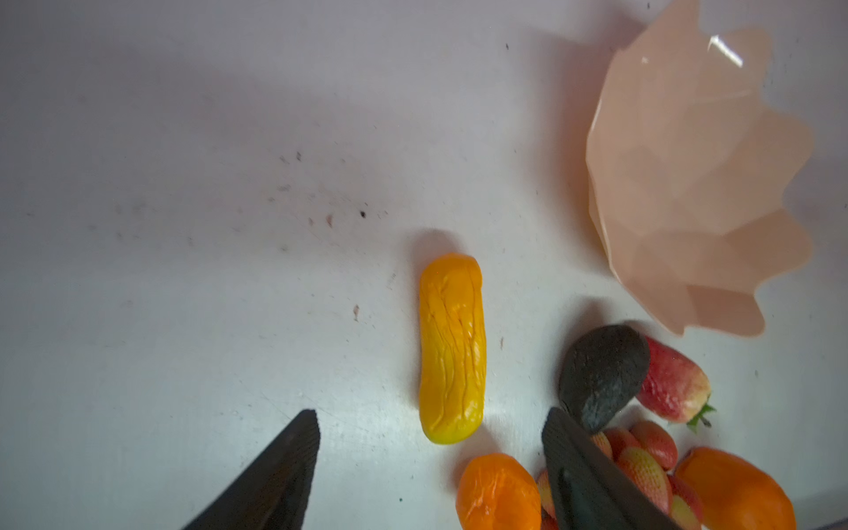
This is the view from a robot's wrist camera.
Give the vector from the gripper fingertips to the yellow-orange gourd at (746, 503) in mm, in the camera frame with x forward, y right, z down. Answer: (156, 272, 141)
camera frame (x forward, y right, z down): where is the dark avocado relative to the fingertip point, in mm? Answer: (136, 142, 21)
